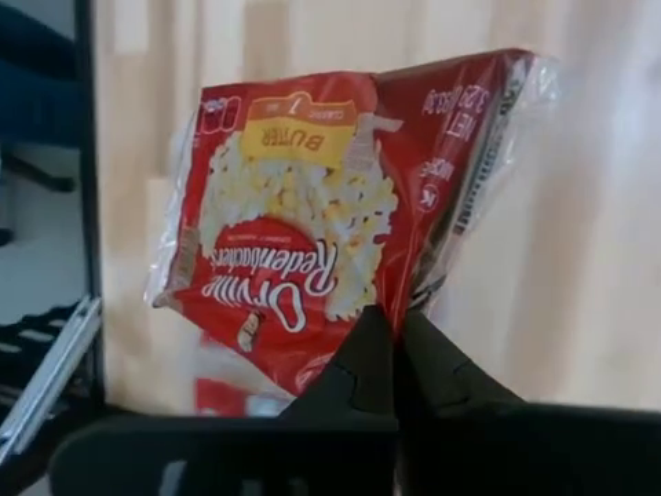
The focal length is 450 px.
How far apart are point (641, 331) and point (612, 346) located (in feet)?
0.059

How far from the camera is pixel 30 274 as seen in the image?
4.944 ft

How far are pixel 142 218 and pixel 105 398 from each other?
7.61 inches

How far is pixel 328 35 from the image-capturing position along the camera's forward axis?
0.289 metres

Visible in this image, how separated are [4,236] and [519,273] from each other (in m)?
1.728

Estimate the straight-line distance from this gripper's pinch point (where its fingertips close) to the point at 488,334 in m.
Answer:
0.198

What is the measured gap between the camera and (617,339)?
261mm

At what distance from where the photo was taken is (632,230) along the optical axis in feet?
0.829

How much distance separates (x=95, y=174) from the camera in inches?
15.48

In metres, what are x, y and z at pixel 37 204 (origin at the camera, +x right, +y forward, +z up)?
(-0.934, 1.414, 0.138)

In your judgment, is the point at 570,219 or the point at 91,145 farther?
the point at 91,145

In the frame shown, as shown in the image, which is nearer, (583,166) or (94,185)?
(583,166)

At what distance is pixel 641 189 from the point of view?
24.9 cm

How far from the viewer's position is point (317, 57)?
11.65 inches

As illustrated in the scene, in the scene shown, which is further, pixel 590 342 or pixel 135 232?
pixel 135 232

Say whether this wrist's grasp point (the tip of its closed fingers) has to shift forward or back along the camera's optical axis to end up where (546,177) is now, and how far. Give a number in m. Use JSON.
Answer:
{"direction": "forward", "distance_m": 0.152}

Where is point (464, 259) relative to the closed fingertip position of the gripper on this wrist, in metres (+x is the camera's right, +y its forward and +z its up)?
(0.074, 0.172, 0.012)

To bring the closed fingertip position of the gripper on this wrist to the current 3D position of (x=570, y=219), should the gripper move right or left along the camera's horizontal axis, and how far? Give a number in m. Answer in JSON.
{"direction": "right", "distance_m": 0.131}

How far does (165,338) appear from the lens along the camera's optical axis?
40.4 centimetres

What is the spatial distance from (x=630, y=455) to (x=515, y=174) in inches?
10.08

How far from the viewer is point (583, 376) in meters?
0.269

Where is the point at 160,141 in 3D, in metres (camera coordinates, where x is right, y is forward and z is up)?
(-0.141, 0.368, 0.088)

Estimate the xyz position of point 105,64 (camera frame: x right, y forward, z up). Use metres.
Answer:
(-0.189, 0.372, 0.154)

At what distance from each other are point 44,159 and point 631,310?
1574 millimetres

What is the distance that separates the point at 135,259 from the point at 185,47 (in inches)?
7.28
